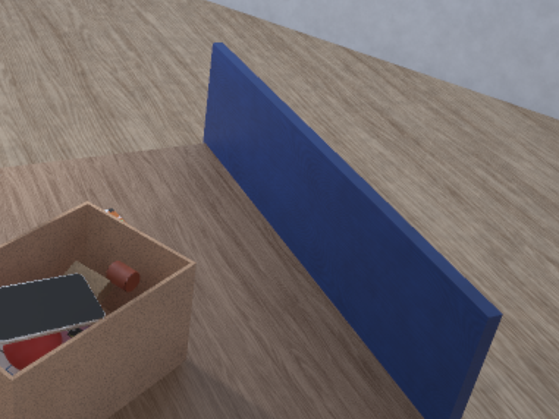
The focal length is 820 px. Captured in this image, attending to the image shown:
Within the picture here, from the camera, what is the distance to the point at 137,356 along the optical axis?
101.0 cm

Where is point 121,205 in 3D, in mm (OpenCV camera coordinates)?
(-280, -7, 1431)

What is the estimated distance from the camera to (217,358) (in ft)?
3.74

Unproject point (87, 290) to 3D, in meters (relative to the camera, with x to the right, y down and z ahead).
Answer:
(-0.242, 0.102, 1.007)

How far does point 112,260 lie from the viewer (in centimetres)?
113.1

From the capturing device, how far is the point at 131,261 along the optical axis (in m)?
1.11

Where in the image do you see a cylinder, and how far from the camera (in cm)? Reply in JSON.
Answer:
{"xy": [123, 276], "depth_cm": 103.5}

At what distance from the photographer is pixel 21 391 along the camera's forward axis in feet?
2.75

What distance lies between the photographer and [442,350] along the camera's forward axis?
3.446 ft

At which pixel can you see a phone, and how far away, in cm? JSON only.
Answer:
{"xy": [37, 308], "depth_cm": 94.6}

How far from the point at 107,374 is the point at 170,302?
0.401 ft

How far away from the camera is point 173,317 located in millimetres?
1046

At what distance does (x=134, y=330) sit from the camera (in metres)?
0.98
